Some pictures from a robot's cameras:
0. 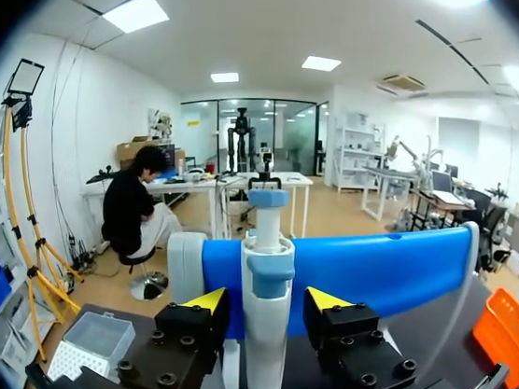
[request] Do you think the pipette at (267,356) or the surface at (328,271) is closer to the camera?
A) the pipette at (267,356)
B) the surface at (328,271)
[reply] A
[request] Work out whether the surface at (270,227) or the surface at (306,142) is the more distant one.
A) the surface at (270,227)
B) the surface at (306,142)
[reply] B
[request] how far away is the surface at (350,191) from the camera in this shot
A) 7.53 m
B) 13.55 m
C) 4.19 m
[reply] C
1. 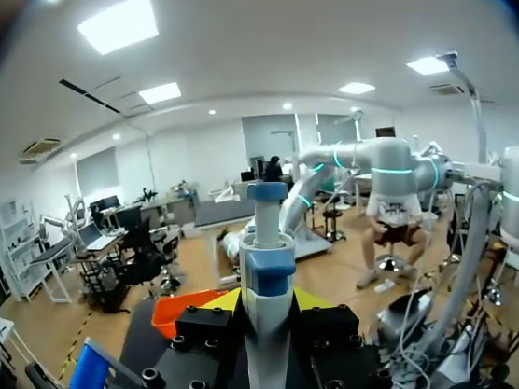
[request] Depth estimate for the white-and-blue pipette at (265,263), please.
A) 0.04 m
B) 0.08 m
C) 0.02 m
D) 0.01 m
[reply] B
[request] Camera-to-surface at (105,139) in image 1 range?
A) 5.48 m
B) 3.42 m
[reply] B
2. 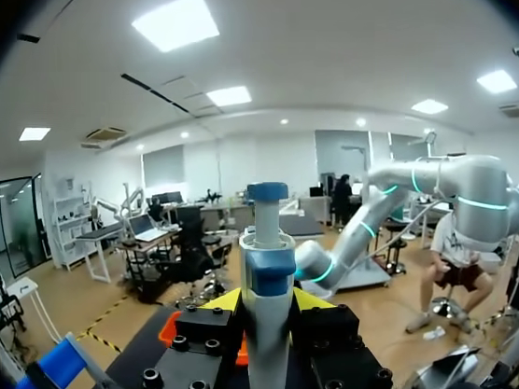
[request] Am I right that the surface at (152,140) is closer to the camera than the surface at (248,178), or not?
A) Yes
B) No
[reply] A
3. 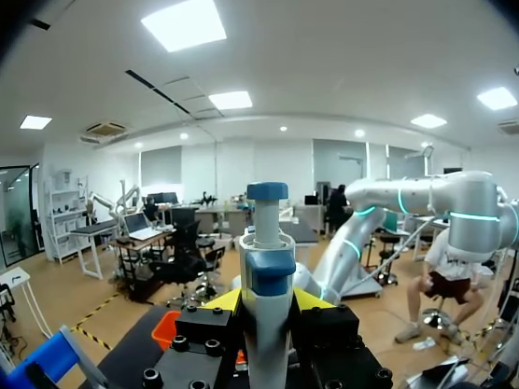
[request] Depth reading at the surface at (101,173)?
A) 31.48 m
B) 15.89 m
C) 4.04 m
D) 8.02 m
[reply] C
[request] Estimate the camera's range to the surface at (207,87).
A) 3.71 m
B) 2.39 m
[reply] B
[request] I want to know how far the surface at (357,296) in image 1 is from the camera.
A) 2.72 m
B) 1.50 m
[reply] B
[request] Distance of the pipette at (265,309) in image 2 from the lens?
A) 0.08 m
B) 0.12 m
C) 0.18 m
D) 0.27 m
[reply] A
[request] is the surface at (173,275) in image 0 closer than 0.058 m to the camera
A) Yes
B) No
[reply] B
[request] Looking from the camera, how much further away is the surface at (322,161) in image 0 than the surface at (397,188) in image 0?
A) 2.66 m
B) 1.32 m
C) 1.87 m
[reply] C
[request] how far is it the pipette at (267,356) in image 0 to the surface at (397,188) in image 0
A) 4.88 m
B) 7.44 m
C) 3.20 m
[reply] A
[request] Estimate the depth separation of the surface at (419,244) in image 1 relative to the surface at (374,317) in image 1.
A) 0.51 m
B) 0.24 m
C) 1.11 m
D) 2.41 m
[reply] B
